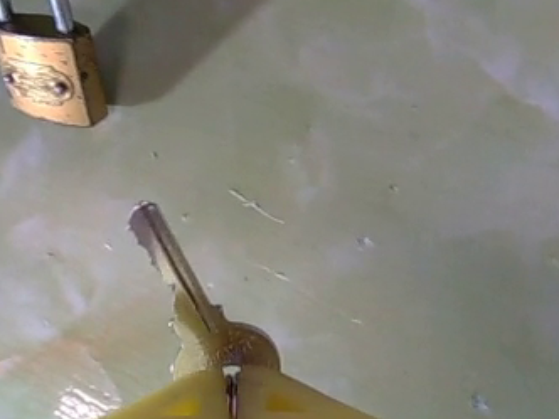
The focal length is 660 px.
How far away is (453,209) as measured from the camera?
14.4 centimetres

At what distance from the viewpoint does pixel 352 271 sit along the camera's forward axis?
149 mm

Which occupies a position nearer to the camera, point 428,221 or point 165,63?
point 428,221

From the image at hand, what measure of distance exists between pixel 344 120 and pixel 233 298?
49mm

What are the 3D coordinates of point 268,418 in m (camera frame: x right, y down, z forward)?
(-0.001, 0.024, 0.078)

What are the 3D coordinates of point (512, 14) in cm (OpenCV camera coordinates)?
(5.1, -4.3, 14.6)

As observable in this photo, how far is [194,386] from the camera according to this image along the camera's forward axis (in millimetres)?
86

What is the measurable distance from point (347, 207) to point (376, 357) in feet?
0.11

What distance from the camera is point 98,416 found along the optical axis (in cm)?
16.3

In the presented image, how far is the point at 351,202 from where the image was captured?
0.15m

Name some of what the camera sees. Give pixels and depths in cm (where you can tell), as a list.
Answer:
- small silvery key (182, 273)
- brass padlock (47, 71): 15.9 cm

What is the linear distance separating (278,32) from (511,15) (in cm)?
5.4

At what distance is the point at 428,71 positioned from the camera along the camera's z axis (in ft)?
0.49

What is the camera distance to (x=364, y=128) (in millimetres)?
153

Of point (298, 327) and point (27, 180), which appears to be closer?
point (298, 327)

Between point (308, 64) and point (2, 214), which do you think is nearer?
point (308, 64)

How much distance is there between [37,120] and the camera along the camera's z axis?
0.598ft

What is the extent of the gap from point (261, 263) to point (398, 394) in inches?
1.60
